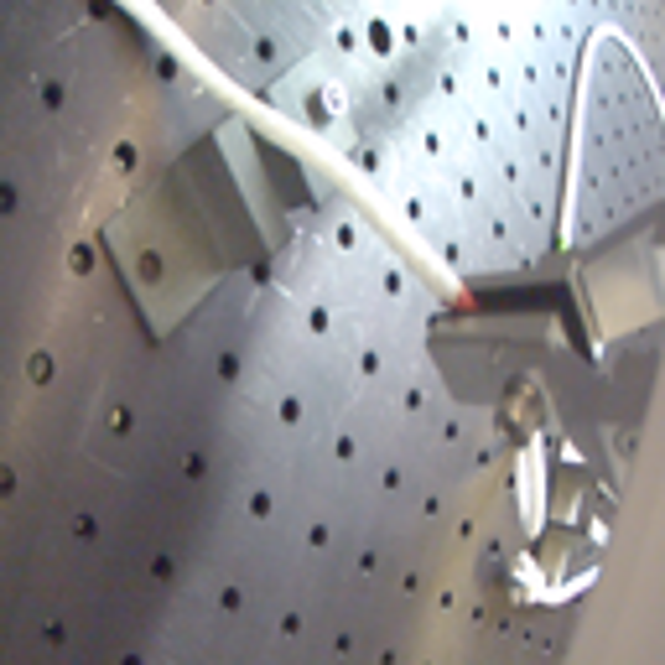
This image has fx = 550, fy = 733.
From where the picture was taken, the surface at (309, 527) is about 17.8 cm away.
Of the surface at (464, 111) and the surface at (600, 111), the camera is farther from the surface at (600, 111).
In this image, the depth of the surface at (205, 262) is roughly 15.2 cm.
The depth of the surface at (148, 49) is 14.2 cm.
